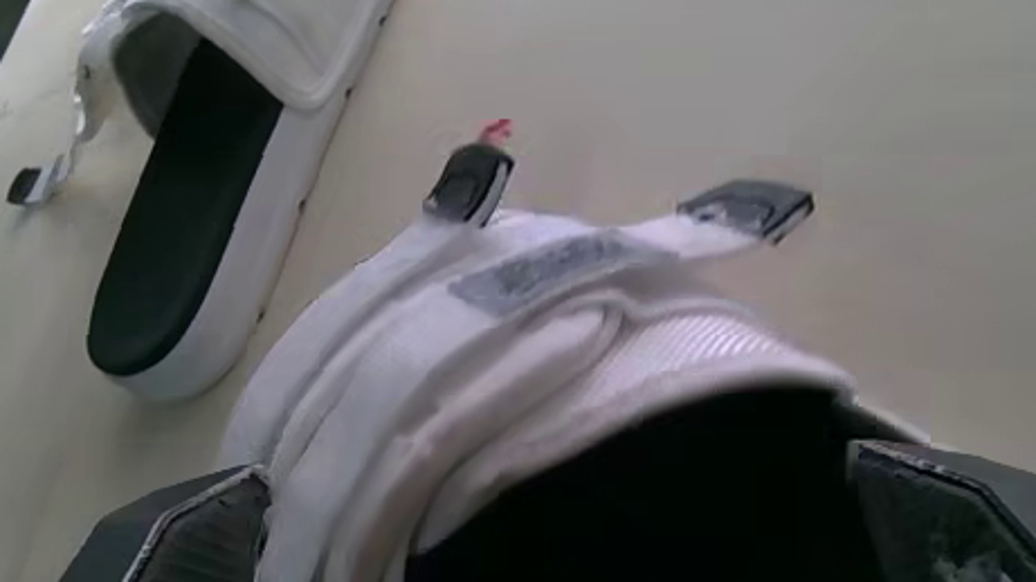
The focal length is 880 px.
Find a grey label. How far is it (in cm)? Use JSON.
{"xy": [556, 266], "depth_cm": 12.9}
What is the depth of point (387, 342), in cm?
13.1
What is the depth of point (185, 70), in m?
0.365
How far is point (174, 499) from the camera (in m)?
0.085
